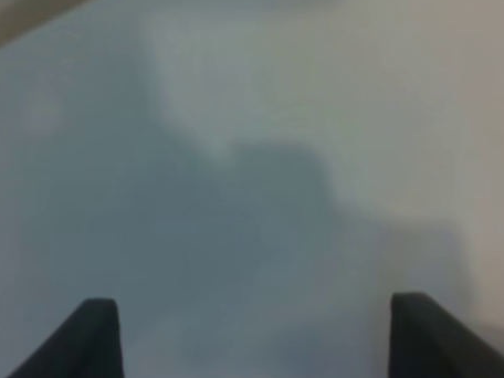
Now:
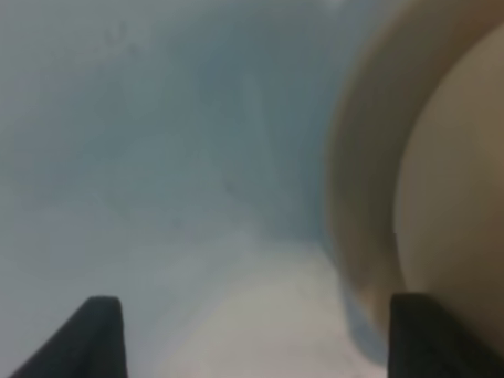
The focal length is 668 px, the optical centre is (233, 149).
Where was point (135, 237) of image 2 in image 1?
out of view
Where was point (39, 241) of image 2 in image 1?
out of view
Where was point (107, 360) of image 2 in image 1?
on the gripper
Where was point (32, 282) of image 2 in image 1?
out of view
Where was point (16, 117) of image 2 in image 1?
out of view
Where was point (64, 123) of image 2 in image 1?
out of view
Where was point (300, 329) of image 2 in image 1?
out of view
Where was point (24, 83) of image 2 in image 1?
out of view
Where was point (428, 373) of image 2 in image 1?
on the gripper
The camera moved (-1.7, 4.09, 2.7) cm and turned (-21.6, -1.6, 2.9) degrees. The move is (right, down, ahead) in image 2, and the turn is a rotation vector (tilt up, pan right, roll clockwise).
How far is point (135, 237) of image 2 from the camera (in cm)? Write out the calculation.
In image 1: out of view, so can't triangulate
Estimated depth: about 17.3 cm
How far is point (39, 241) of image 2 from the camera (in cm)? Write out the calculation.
In image 1: out of view, so can't triangulate
Estimated depth: about 17.4 cm
